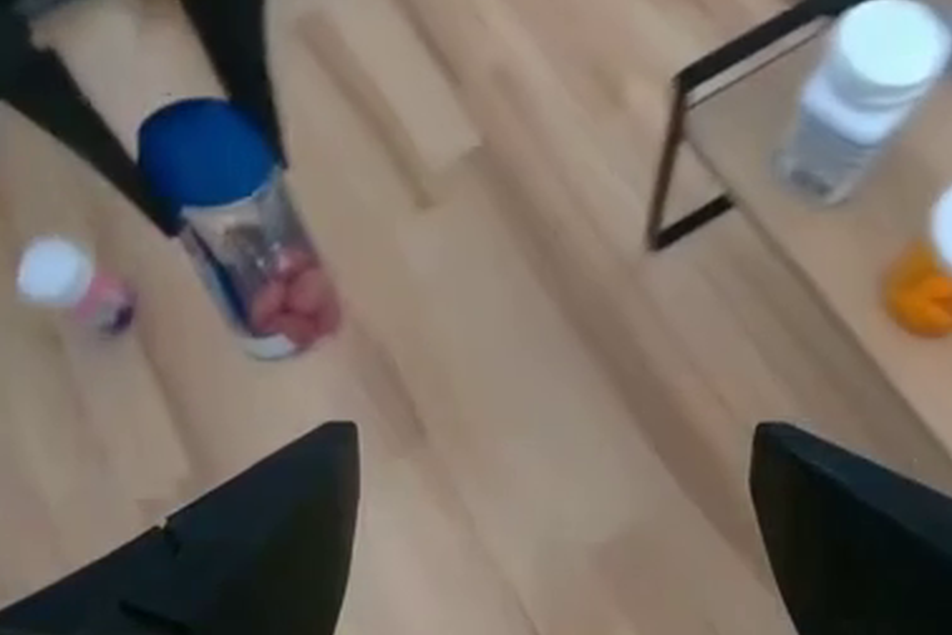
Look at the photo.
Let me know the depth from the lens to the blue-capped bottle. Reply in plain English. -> The depth at the blue-capped bottle is 26.0cm.
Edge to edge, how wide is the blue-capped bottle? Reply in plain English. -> For the blue-capped bottle, the width is 3.6cm.
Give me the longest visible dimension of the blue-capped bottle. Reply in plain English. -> In real life, the blue-capped bottle is about 9.2cm long.
